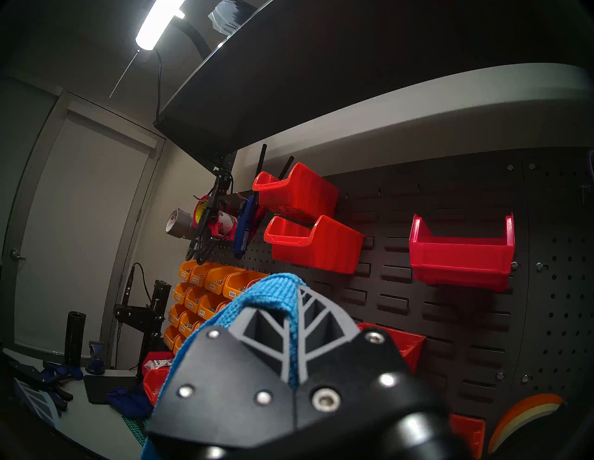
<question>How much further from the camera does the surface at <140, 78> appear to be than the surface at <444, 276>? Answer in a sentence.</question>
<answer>The camera's distance to the surface at <140, 78> is greater than its distance to the surface at <444, 276> by 1675 mm.</answer>
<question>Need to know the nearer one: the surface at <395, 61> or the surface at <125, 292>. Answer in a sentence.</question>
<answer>Between the surface at <395, 61> and the surface at <125, 292>, the one more in the foreground is the surface at <395, 61>.</answer>
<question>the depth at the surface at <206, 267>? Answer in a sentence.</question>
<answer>The surface at <206, 267> lies at roughly 697 mm from the camera.</answer>
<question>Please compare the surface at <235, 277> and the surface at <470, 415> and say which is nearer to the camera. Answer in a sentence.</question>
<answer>Between the surface at <235, 277> and the surface at <470, 415>, the lens is nearest to the surface at <470, 415>.</answer>
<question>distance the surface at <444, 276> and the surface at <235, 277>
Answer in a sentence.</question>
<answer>The 3D distance between the surface at <444, 276> and the surface at <235, 277> comes to 464 mm.</answer>
